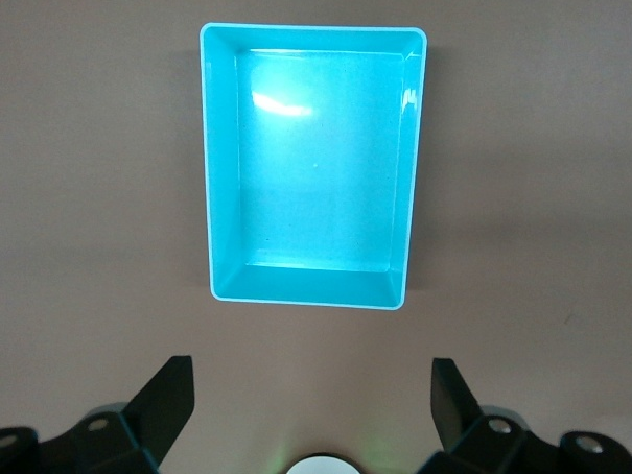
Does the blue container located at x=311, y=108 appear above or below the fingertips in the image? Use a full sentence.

The blue container located at x=311, y=108 appears above the fingertips in the image.

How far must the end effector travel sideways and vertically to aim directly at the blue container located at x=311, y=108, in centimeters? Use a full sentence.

Move 2.5 centimetres left and 18.9 centimetres up to align with the blue container located at x=311, y=108.

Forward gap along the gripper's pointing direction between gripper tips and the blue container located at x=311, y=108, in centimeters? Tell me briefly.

39.4 centimetres more.

